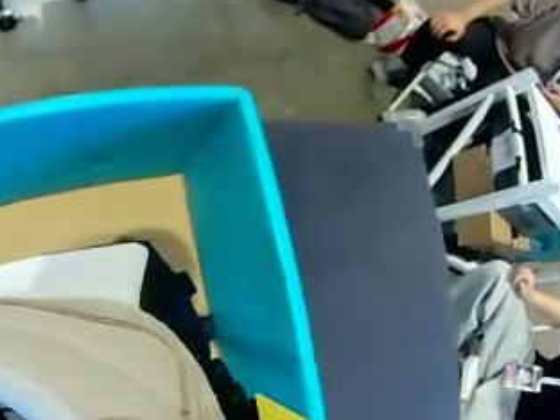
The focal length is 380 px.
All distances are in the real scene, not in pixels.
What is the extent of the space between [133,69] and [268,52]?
0.531 meters

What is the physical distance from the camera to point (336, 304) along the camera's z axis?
36.9 centimetres

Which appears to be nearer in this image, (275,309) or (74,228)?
(275,309)

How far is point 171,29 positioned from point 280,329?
4.278 feet

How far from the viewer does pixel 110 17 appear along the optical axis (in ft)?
3.674

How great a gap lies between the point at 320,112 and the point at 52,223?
1286 mm

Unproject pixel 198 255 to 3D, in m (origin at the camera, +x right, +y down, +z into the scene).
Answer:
(-0.067, 0.037, 0.305)

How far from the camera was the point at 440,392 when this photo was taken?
41.5 cm

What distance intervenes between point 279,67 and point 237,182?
1.298 metres

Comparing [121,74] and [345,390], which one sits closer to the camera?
[345,390]

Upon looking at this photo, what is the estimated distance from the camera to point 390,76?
63.95 inches

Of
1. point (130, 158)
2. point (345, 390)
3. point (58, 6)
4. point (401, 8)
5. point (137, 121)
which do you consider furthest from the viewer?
point (401, 8)

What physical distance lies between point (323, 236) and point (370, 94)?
4.607ft

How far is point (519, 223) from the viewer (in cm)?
100.2

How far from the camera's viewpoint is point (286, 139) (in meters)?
0.385

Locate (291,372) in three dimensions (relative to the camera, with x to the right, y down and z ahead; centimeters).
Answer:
(0.8, 8.7, 19.0)

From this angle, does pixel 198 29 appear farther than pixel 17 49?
Yes

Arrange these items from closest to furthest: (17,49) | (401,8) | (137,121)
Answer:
(137,121) → (17,49) → (401,8)

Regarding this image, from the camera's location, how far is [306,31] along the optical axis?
1531 millimetres

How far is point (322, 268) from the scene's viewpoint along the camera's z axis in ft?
1.214

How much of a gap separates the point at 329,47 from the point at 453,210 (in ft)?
2.990

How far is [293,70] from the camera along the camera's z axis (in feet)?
4.685

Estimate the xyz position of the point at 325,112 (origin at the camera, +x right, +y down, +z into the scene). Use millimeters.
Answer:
(185, -384, 1449)
